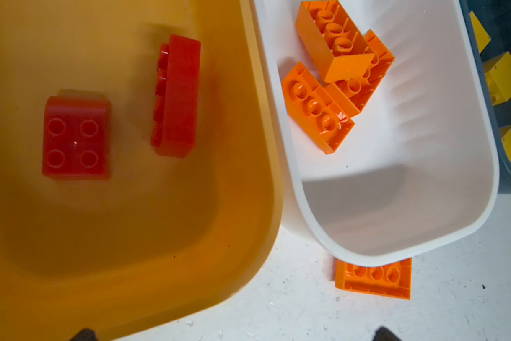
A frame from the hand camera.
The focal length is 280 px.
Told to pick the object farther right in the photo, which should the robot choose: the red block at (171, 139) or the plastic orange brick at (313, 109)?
the plastic orange brick
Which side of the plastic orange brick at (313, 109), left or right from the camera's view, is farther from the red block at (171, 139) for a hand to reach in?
right
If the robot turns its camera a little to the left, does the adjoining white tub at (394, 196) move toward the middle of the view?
no
